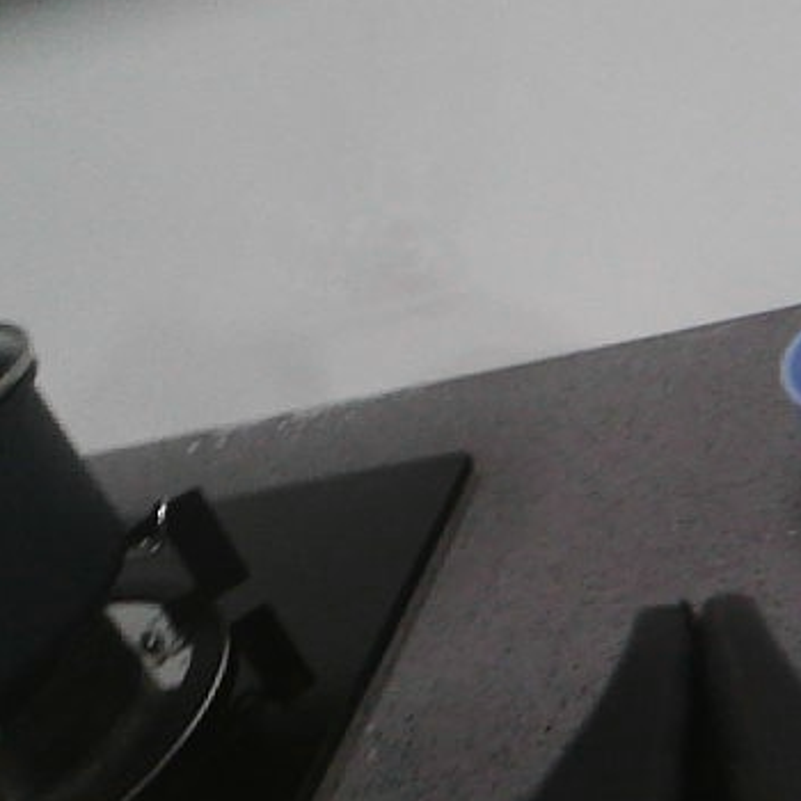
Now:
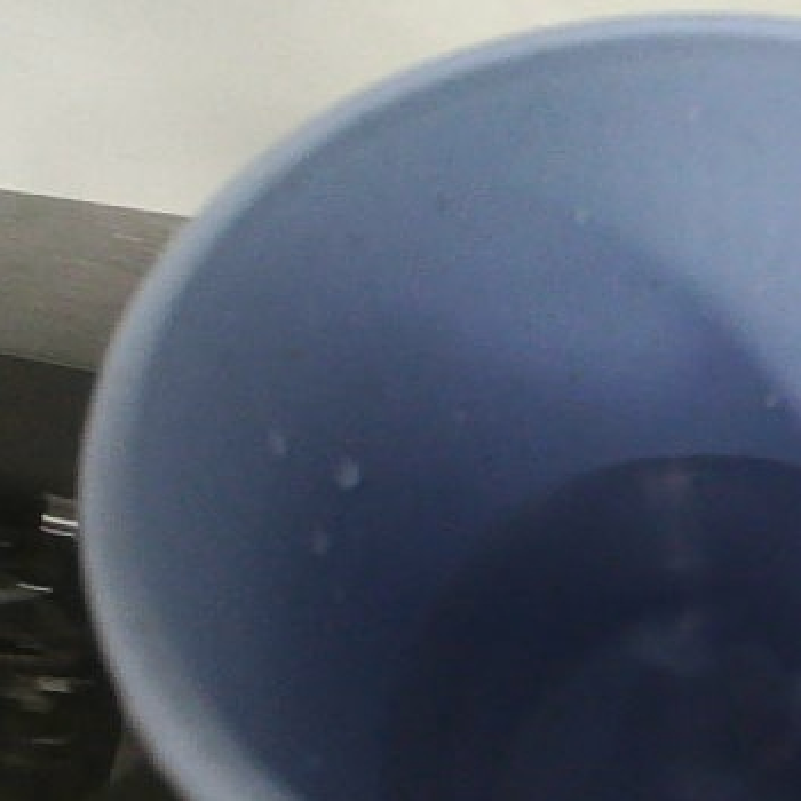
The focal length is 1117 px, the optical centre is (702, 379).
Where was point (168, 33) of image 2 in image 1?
[180, 297]
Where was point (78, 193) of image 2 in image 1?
[136, 438]
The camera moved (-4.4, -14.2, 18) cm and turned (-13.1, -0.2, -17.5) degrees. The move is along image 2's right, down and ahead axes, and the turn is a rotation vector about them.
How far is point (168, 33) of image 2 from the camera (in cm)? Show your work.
In image 1: (180, 297)
Lens distortion: small
With the camera's turn undone = (180, 297) rotated by (13.1, 0.2, 17.5) degrees = (245, -130)
Shift in y = -130 - 33 = -163 px
Pixels from centre = -130 - 379 = -509 px
Depth = (focal length * move down - pixels from centre * move ahead) / shift = (1117 * (-14.2) - (-509) * 18) / (-163) = (-15861.4 - (-9162)) / (-163) = -6699.4 / (-163) = 41.1 cm
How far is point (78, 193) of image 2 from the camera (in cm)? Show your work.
In image 1: (136, 438)
Lens distortion: small
With the camera's turn undone = (136, 438) rotated by (13.1, 0.2, 17.5) degrees = (171, 5)
Shift in y = 5 - 193 = -188 px
Pixels from centre = 5 - 379 = -374 px
Depth = (focal length * move down - pixels from centre * move ahead) / shift = (1117 * (-14.2) - (-374) * 18) / (-188) = (-15861.4 - (-6732)) / (-188) = -9129.4 / (-188) = 48.6 cm
